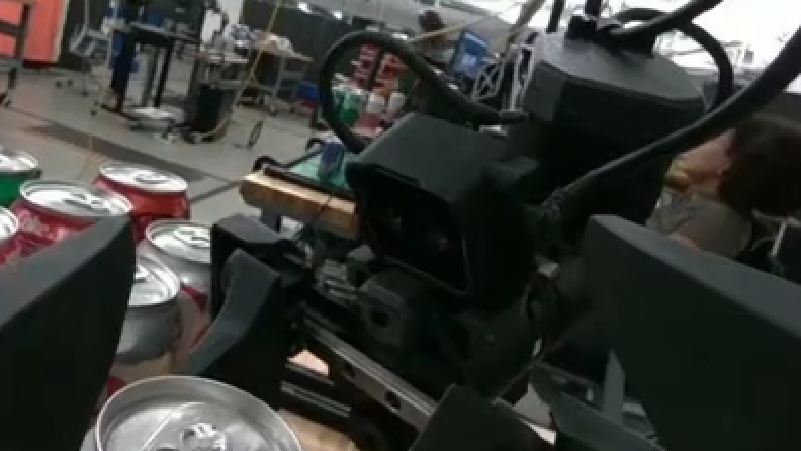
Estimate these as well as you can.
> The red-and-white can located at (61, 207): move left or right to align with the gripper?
right
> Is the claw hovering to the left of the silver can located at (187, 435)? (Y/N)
N
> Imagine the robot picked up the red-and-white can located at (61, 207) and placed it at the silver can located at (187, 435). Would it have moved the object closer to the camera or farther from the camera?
closer
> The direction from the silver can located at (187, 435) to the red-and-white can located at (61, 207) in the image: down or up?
up
